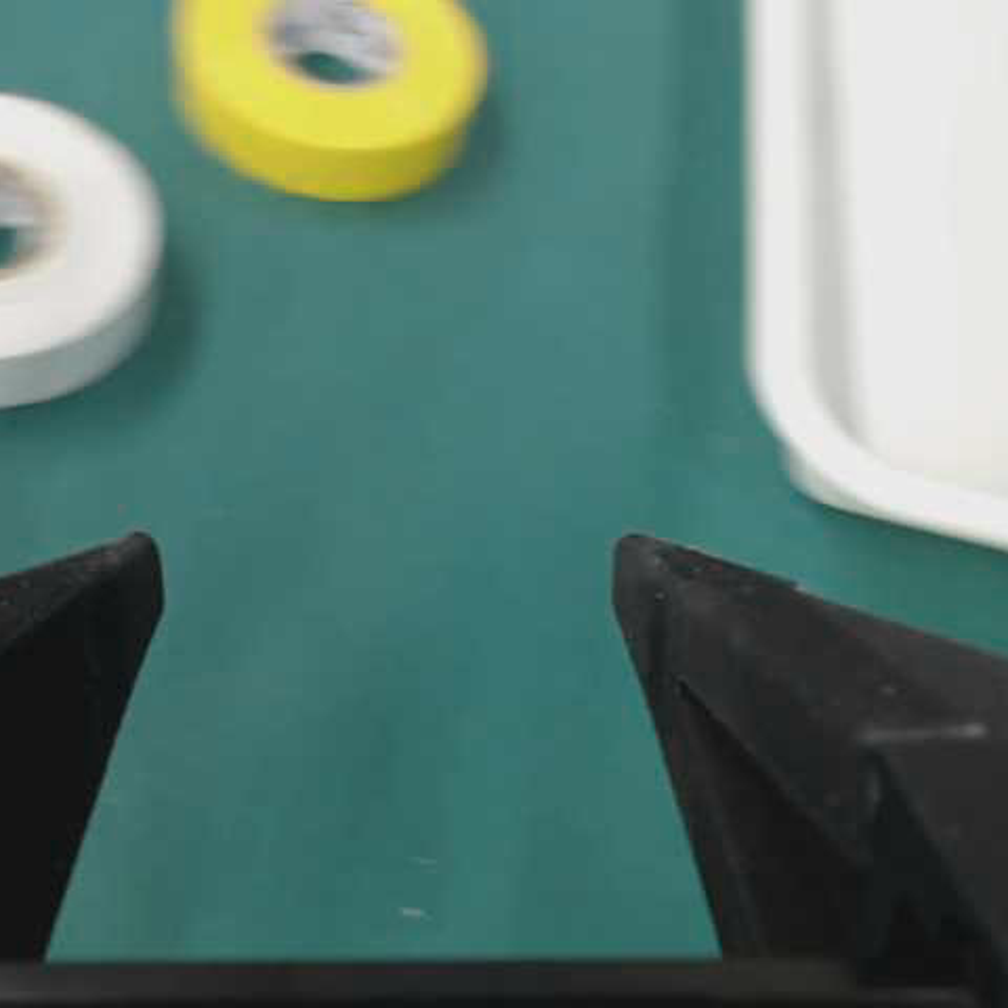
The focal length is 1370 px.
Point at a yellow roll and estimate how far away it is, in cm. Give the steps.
Position in the image: (381, 135)
Opposite edges: (179, 100), (477, 100)
Apparent span = 477 - 179 = 298 px
True span: about 7.7 cm
Depth = focal length * true span / apparent span = 1370 * 7.7 / 298 = 35.4 cm
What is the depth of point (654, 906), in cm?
27.1
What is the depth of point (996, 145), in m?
0.408
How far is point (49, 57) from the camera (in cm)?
35.3
